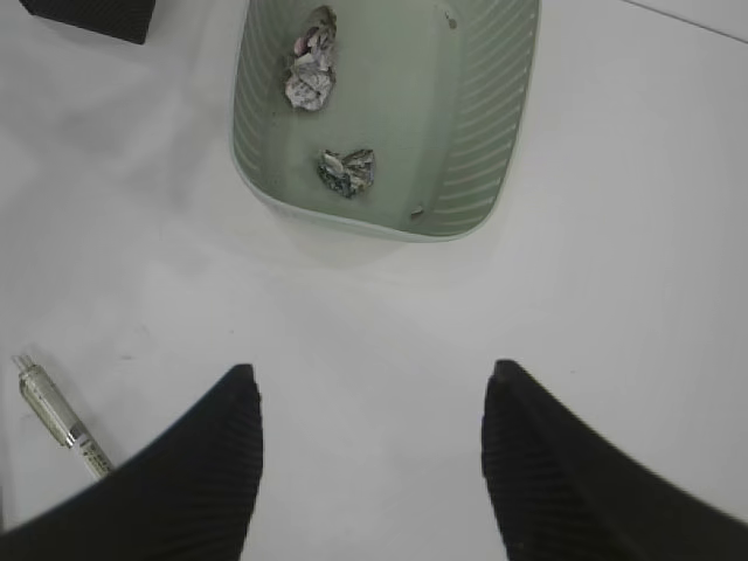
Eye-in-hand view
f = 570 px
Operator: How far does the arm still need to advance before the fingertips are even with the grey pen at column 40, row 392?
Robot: 179 mm
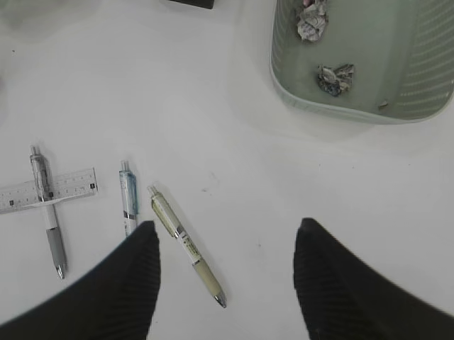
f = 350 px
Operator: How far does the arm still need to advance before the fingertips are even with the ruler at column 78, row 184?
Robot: 247 mm
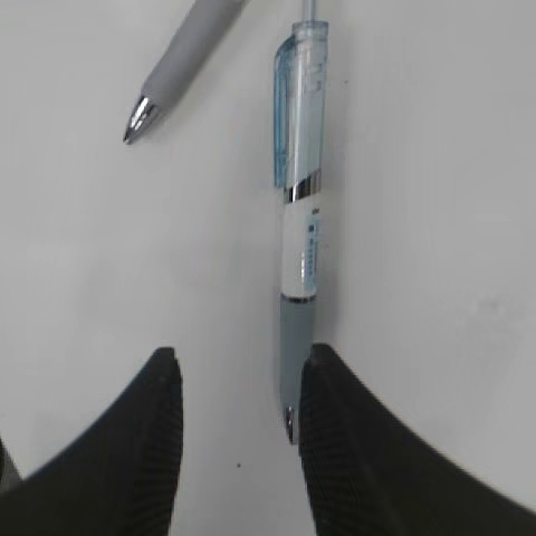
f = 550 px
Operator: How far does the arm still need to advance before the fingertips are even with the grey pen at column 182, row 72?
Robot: 77 mm
